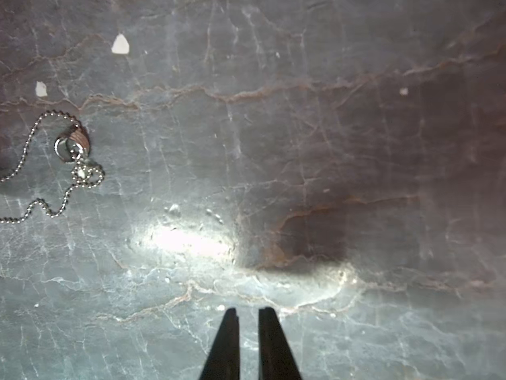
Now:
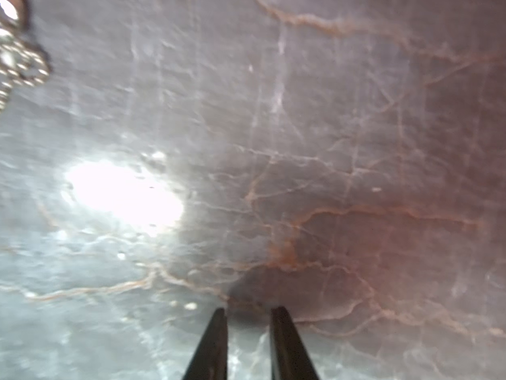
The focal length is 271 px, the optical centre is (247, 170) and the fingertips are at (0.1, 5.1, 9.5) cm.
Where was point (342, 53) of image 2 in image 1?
[270, 107]
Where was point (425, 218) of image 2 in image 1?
[372, 202]
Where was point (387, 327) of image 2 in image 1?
[375, 297]
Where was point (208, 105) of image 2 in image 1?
[196, 166]
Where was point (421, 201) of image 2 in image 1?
[364, 190]
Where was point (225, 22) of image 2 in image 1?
[192, 114]
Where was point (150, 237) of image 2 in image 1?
[182, 262]
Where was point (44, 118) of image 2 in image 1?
[106, 202]
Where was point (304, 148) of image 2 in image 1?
[264, 175]
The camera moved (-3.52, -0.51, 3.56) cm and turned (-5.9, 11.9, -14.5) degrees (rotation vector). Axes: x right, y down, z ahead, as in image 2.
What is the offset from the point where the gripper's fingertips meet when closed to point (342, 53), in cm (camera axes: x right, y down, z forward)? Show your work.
In image 1: (270, 107)
Lens distortion: small
Corrected for the turn = (270, 107) rotated by (5.9, -11.9, 14.5) degrees = (233, 78)
Shift in x = 233 - 342 = -109 px
Pixels from centre = 233 - 247 = -14 px
Depth = (focal length * move right - pixels from centre * move ahead) / shift = (271 * (-3.52) - (-14) * 3.56) / (-109) = (-953.92 - (-49.84)) / (-109) = -904.08 / (-109) = 8.3 cm
Right of the camera ~ 2.9 cm
Down from the camera ~ -3.3 cm
From the fingertips = (right, down, depth) - fingertips = (2.9, -3.3, 8.3) - (0.1, 5.1, 9.5) = (2.8, -8.4, -1.2) cm
Is that point where the fingertips would close? no
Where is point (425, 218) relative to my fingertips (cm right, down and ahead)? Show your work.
In image 1: (372, 202)
Lens distortion: small
Corrected for the turn = (372, 202) rotated by (5.9, -11.9, 14.5) degrees = (301, 194)
Shift in x = 301 - 425 = -124 px
Pixels from centre = 301 - 247 = 54 px
Depth = (focal length * move right - pixels from centre * move ahead) / shift = (271 * (-3.52) - 54 * 3.56) / (-124) = (-953.92 - 192.24) / (-124) = -1146.16 / (-124) = 9.2 cm
Right of the camera = (x - centre x) * depth / focal length = (425 - 247) * 9.2 / 271 = 6.0 cm
Down from the camera = (y - centre y) * depth / focal length = (218 - 170) * 9.2 / 271 = 1.6 cm
From the fingertips = (right, down, depth) - fingertips = (6.0, 1.6, 9.2) - (0.1, 5.1, 9.5) = (5.9, -3.5, -0.3) cm
Is that point where the fingertips would close? no
